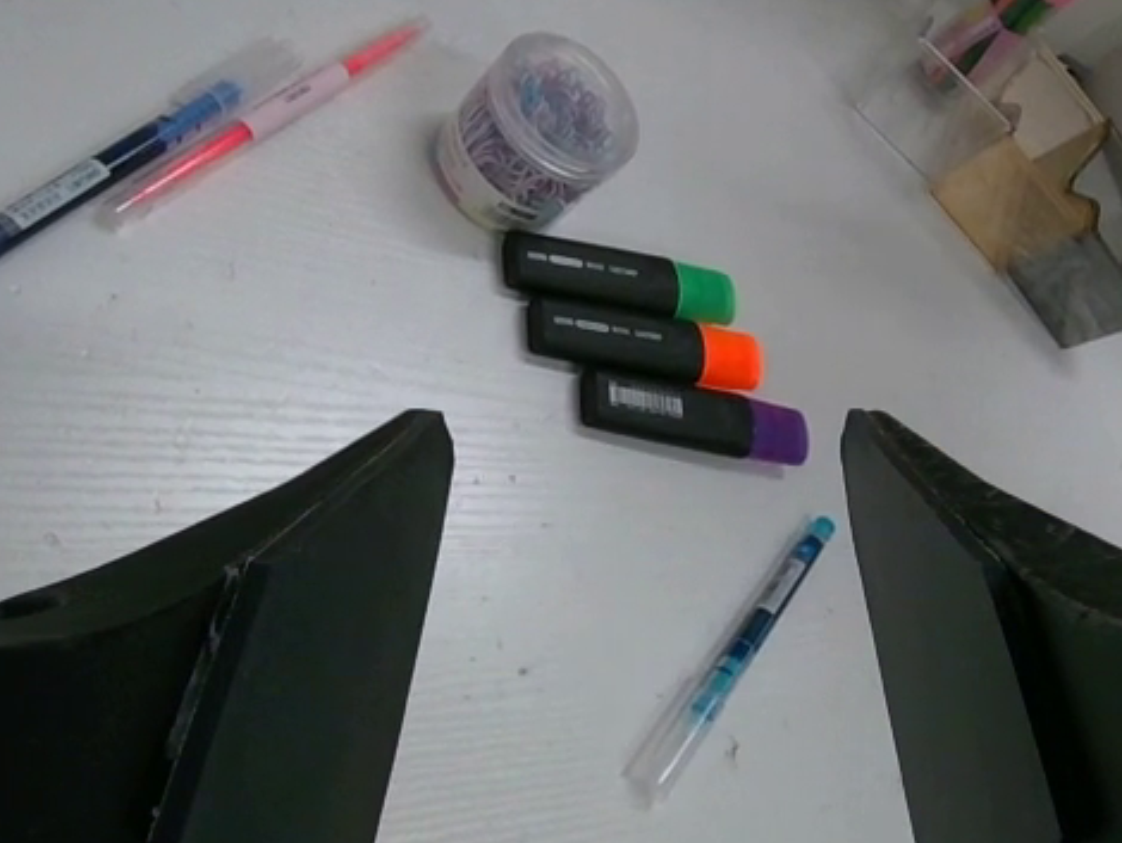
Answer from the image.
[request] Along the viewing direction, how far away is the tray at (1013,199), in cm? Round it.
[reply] roughly 57 cm
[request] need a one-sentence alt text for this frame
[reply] A dark two-fingered gripper over a white table with three highlighters, several pens and a clear round jar.
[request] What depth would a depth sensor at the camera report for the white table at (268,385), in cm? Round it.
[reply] roughly 28 cm
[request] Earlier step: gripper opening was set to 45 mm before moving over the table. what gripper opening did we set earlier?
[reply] The gripper opening was set to 45 mm.
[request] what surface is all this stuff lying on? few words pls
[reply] a white tabletop
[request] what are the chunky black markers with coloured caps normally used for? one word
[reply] highlighting
